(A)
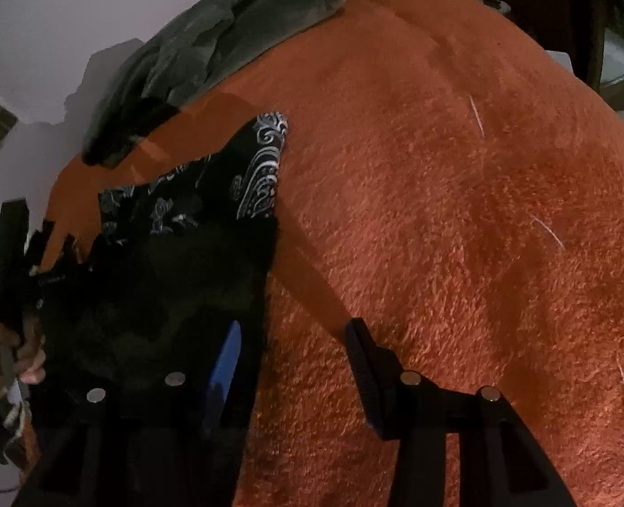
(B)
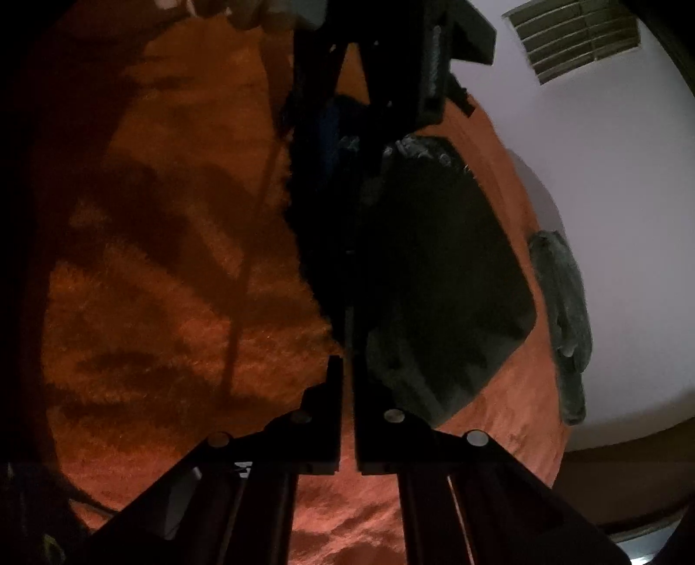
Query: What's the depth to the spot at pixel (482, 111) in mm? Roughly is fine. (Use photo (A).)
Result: 142 mm.
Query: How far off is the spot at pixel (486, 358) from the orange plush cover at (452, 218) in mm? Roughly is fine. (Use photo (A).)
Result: 71 mm.
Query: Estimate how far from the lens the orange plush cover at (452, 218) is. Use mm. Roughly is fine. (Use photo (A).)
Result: 131 mm.
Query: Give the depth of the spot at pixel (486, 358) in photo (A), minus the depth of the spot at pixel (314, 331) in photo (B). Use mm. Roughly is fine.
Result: -48 mm.
